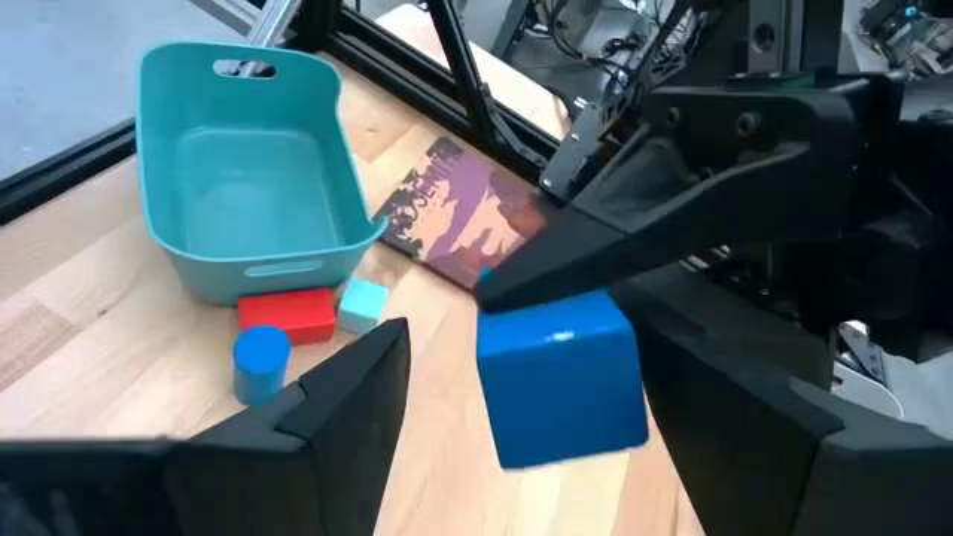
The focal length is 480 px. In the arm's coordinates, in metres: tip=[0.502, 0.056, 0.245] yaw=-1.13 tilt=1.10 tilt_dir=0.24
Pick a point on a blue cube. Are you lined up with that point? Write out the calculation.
Blue cube: at (565, 378)
Spot straight below the gripper: (521, 345)
Offset right in the image ≈ 0.002 m
Offset up in the image ≈ -0.014 m
Image right, in the arm's axes = (cos(yaw), sin(yaw)) = (cos(-1.13), sin(-1.13)) = (0.427, -0.904)
Image up, in the arm's axes = (-sin(yaw), cos(yaw)) = (0.904, 0.427)
Move = offset right × image right + offset up × image up = 0.002 × (0.427, -0.904) + (-0.014) × (0.904, 0.427) = (-0.012, -0.008) m
Goal = tip + move = (0.502, 0.056) + (-0.012, -0.008) = (0.490, 0.048) m
Distance to move = √((-0.012)² + (-0.008)²) = 0.014 m
Lined up (within 0.02 m)? 0.014 < 0.02, so yes
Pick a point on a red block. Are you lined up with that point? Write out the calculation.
Red block: at (286, 311)
Spot straight below the gripper: (521, 345)
Offset right in the image ≈ -0.066 m
Offset up in the image ≈ 0.126 m
Image right, in the arm's axes = (cos(yaw), sin(yaw)) = (cos(-1.13), sin(-1.13)) = (0.427, -0.904)
Image up, in the arm's axes = (-sin(yaw), cos(yaw)) = (0.904, 0.427)
Move = offset right × image right + offset up × image up = -0.066 × (0.427, -0.904) + 0.126 × (0.904, 0.427) = (0.086, 0.113) m
Goal = tip + move = (0.502, 0.056) + (0.086, 0.113) = (0.588, 0.169) m
Distance to move = √(0.086² + 0.113²) = 0.142 m
Lined up (within 0.02 m)? 0.142 ≥ 0.02, so no
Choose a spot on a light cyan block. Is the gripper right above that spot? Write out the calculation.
Light cyan block: at (361, 302)
Spot straight below the gripper: (521, 345)
Offset right in the image ≈ -0.018 m
Offset up in the image ≈ 0.145 m
Image right, in the arm's axes = (cos(yaw), sin(yaw)) = (cos(-1.13), sin(-1.13)) = (0.427, -0.904)
Image up, in the arm's axes = (-sin(yaw), cos(yaw)) = (0.904, 0.427)
Move = offset right × image right + offset up × image up = -0.018 × (0.427, -0.904) + 0.145 × (0.904, 0.427) = (0.123, 0.078) m
Goal = tip + move = (0.502, 0.056) + (0.123, 0.078) = (0.625, 0.134) m
Distance to move = √(0.123² + 0.078²) = 0.146 m
Lined up (within 0.02 m)? 0.146 ≥ 0.02, so no
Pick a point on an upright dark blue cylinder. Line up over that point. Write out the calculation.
Upright dark blue cylinder: at (261, 358)
Spot straight below the gripper: (521, 345)
Offset right in the image ≈ -0.069 m
Offset up in the image ≈ 0.083 m (as if seen from straight overhead; perspective puts the point's pixel below the landing spot)
Image right, in the arm's axes = (cos(yaw), sin(yaw)) = (cos(-1.13), sin(-1.13)) = (0.427, -0.904)
Image up, in the arm's axes = (-sin(yaw), cos(yaw)) = (0.904, 0.427)
Move = offset right × image right + offset up × image up = -0.069 × (0.427, -0.904) + 0.083 × (0.904, 0.427) = (0.046, 0.098) m
Goal = tip + move = (0.502, 0.056) + (0.046, 0.098) = (0.548, 0.154) m
Distance to move = √(0.046² + 0.098²) = 0.108 m
Lined up before moving (within 0.02 m)? 0.108 ≥ 0.02, so no
